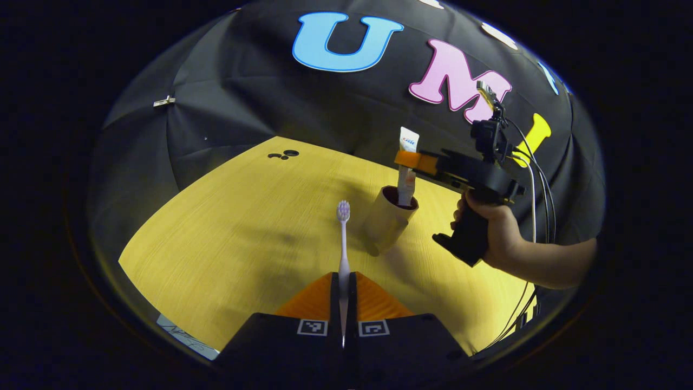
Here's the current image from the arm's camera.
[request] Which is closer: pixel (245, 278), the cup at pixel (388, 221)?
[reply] I'd say pixel (245, 278).
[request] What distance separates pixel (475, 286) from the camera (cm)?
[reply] Its depth is about 26.2 cm.
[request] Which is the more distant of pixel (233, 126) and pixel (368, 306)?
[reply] It's pixel (233, 126).
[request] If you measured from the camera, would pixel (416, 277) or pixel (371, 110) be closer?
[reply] Pixel (416, 277), by the look of it.
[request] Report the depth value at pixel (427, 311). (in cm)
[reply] The camera is 20.8 cm from pixel (427, 311).
